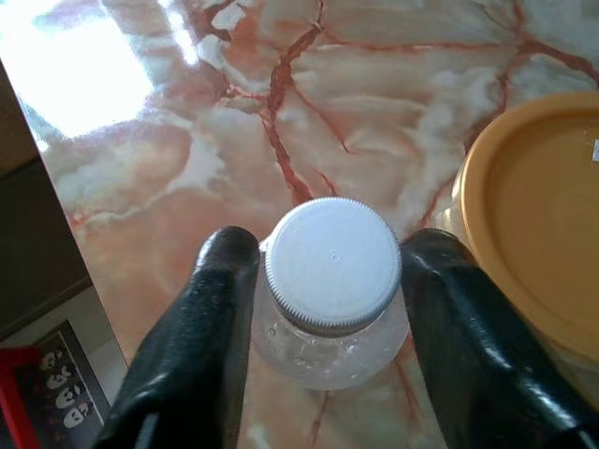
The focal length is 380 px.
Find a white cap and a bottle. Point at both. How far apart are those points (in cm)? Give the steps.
White cap: at (333, 261), depth ~ 9.3 cm
Bottle: at (329, 325), depth ~ 8.7 cm
Difference in the image plane ~ 1.4 cm
Depth difference = 9.3 - 8.7 = 0.6 cm
Total distance = sqrt(difference in the image plane**2 + depth difference**2) = sqrt(1.4**2 + 0.6**2) = 1.5 cm
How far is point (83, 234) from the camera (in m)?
0.22
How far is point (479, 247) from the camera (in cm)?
14.6
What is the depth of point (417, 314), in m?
0.09
